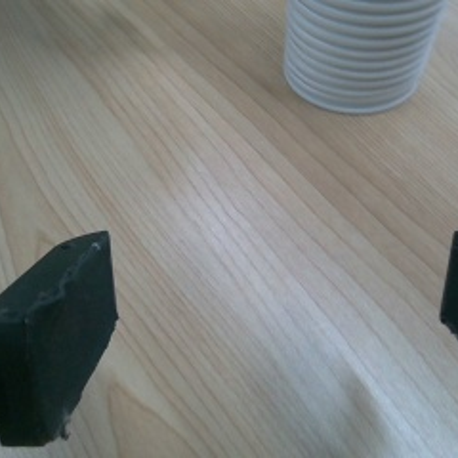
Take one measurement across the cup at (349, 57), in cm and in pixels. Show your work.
Actual span ≈ 6.7 cm
Endpoints: (285, 57), (426, 57)
Apparent span = 426 − 285 = 141 px
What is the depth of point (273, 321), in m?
0.15
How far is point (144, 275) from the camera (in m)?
0.16
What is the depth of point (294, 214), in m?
0.18
